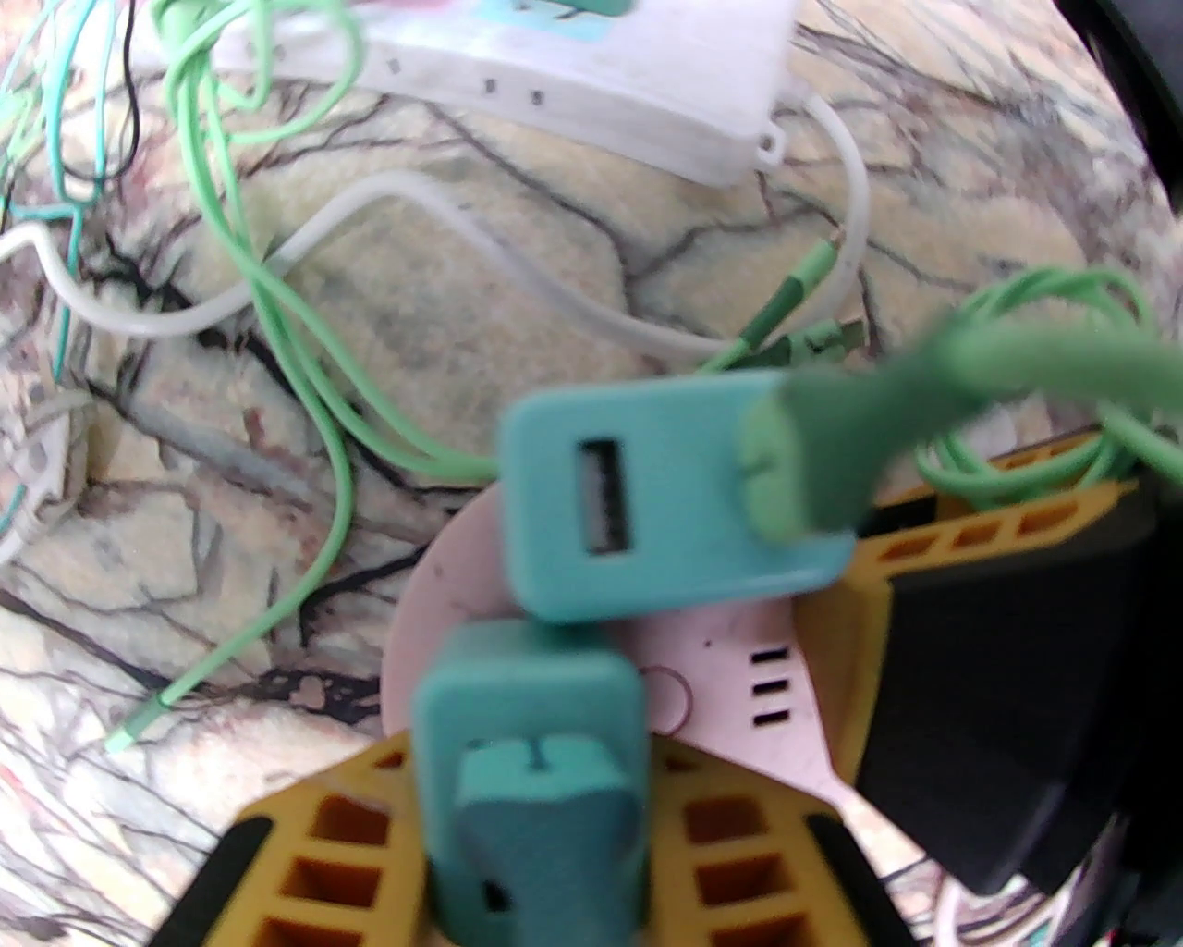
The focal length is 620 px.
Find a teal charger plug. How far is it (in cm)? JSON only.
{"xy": [622, 481], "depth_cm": 6.6}
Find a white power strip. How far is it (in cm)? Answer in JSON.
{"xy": [671, 83], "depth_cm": 12.0}
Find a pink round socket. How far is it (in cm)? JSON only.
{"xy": [725, 679], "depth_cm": 10.0}
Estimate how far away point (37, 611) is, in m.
0.139
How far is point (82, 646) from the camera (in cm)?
13.7
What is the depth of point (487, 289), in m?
0.146
